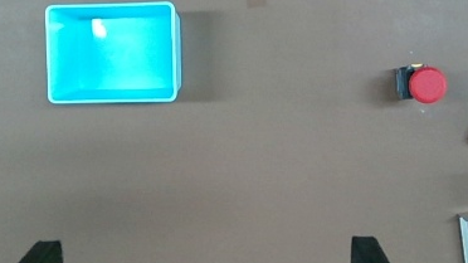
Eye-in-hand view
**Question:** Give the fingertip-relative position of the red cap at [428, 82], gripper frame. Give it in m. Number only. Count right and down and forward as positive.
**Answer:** [0.206, -0.015, 0.348]

